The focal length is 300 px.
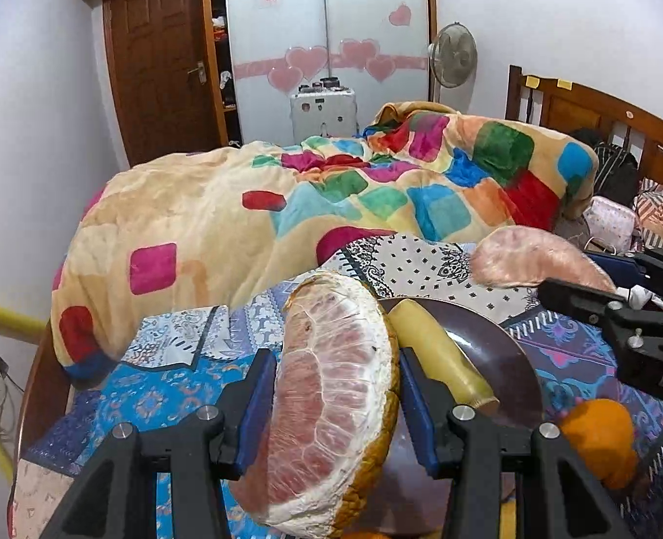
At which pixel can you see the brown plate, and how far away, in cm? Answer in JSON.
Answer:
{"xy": [507, 355], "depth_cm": 20.0}

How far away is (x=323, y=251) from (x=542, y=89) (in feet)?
4.87

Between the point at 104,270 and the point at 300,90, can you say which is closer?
the point at 104,270

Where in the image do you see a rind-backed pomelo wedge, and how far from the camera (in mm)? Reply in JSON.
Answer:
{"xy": [331, 404], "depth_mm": 94}

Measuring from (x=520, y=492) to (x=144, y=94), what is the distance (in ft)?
8.93

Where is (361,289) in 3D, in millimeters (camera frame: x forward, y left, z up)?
(126, -13, -8)

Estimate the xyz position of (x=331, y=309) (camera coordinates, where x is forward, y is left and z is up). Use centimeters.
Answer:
(12.2, 0.0, -1.6)

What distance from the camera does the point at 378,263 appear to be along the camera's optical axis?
1.218 ft

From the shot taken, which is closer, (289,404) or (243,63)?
(289,404)

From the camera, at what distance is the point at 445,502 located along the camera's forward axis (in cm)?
12.5

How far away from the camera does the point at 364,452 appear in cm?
8.0

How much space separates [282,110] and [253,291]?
5.524ft

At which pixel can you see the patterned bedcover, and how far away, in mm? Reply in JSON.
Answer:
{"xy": [150, 394], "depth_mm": 212}

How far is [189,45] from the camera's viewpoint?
163.8cm

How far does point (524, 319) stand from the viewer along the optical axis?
0.25 m

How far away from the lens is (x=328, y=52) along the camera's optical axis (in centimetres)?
155.0

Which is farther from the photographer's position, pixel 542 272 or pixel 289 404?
pixel 542 272

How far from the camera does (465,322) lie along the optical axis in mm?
233

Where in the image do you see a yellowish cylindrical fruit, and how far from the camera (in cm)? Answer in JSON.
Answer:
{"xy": [438, 355], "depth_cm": 18.9}

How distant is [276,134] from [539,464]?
6.577 feet

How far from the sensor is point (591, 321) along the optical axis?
0.10 metres
